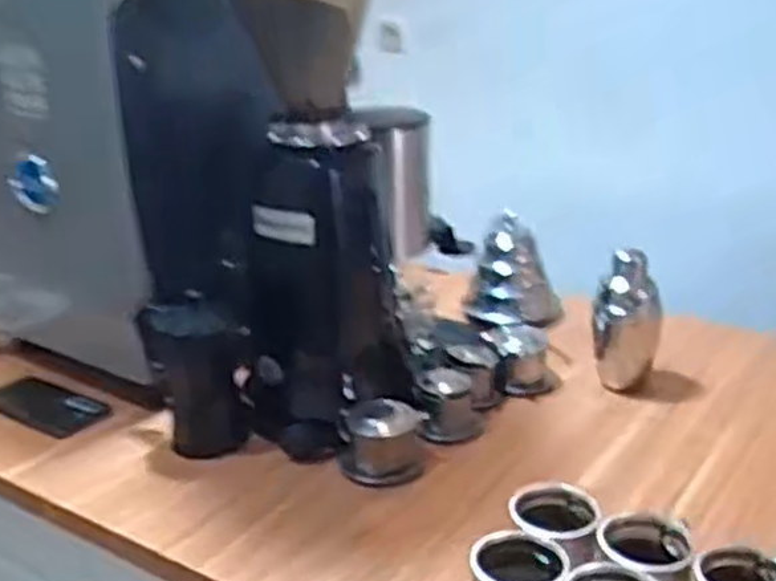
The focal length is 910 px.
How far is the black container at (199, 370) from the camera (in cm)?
103.2
